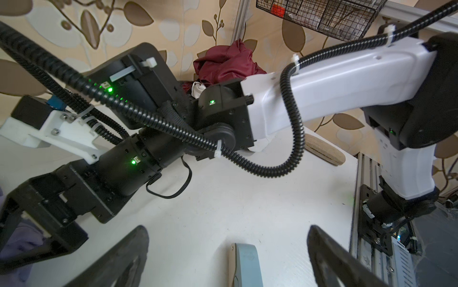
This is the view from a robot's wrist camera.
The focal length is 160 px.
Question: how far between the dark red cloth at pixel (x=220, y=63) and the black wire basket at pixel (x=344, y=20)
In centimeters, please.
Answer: 39.3 cm

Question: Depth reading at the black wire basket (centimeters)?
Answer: 48.1 cm

